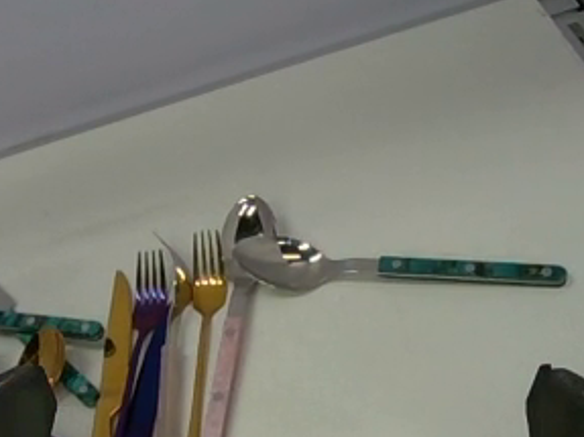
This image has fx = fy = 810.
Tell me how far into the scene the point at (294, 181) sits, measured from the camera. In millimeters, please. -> 597 millimeters
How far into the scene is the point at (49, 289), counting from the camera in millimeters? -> 581 millimeters
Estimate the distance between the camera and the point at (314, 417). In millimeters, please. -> 460 millimeters
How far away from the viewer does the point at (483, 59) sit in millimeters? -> 641 millimeters
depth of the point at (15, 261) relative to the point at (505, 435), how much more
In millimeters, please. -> 185 millimeters
